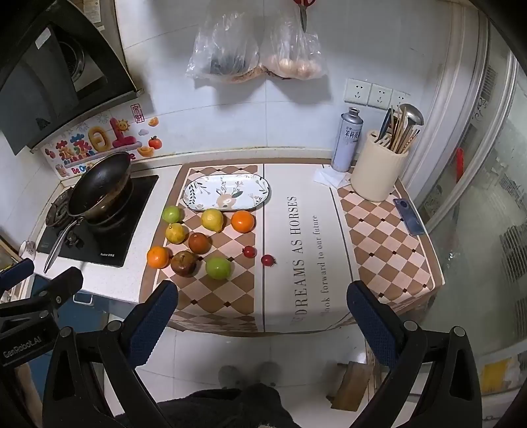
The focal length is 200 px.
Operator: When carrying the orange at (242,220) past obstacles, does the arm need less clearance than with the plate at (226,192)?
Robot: yes
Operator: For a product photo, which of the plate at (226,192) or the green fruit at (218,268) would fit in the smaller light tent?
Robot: the green fruit
